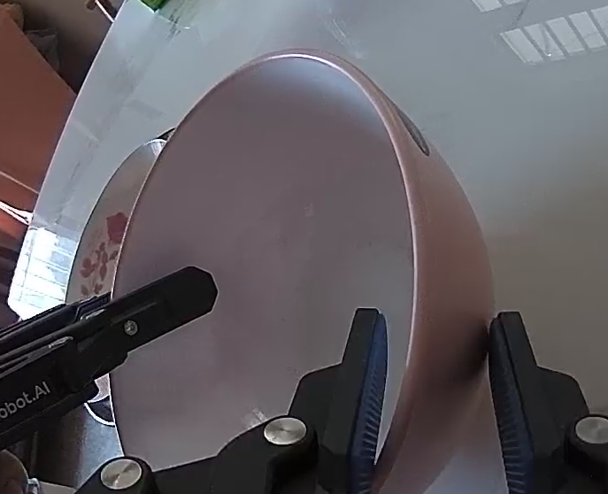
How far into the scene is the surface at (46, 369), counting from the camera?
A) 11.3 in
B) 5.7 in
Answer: B) 5.7 in
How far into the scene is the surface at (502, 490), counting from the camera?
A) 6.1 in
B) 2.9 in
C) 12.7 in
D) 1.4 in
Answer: A) 6.1 in
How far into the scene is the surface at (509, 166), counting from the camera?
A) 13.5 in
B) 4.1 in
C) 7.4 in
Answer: C) 7.4 in
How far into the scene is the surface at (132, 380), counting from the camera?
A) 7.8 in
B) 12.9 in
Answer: A) 7.8 in
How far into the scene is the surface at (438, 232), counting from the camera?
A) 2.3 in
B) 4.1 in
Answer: B) 4.1 in
